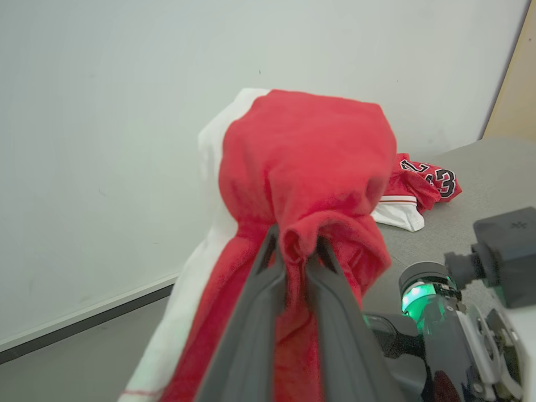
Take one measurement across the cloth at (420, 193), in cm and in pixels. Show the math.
True size ≈ 13.9 cm
Edges: (405, 229), (432, 165)
Size in the image = √((432 − 405)² + (229 − 165)²) = 69 px
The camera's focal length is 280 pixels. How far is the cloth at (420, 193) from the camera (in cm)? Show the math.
Depth = focal length × true size / size in the image = 280 × 13.9 / 69 = 56.4 cm
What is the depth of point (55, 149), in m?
0.532
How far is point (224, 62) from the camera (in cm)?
64.1
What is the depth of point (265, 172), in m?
0.104
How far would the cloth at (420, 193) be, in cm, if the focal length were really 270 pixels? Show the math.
Depth = focal length × true size / size in the image = 270 × 13.9 / 69 = 54.4 cm
